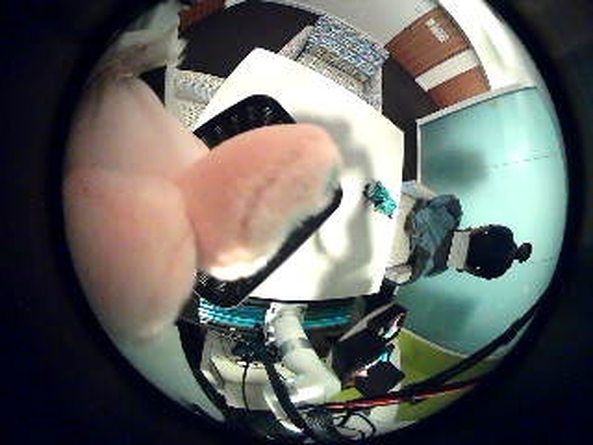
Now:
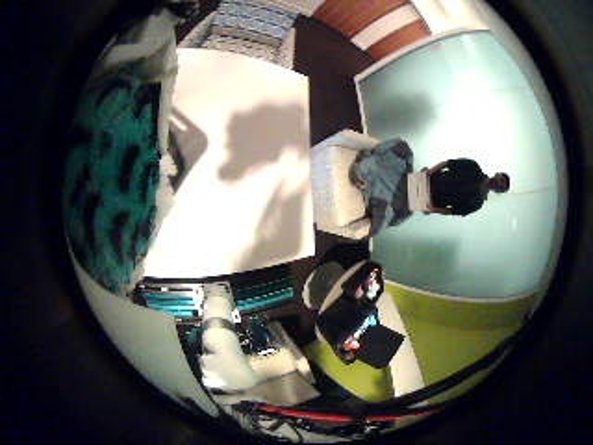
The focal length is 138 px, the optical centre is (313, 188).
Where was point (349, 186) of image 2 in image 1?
[402, 232]
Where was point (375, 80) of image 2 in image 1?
[436, 128]
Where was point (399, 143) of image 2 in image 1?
[453, 201]
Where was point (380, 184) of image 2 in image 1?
[429, 236]
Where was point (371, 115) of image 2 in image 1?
[427, 163]
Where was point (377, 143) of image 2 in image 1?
[434, 196]
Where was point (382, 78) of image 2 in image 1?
[443, 127]
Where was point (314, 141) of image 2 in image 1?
hidden
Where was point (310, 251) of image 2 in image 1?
[376, 289]
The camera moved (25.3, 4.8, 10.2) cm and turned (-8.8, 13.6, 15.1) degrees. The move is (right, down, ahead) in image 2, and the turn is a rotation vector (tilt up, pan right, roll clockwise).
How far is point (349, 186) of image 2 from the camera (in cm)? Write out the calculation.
In image 1: (402, 232)
Lens distortion: too large to triangulate
Depth ≈ 110.3 cm
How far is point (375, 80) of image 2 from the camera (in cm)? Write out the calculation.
In image 1: (436, 128)
Lens distortion: too large to triangulate
Depth ≈ 189.3 cm
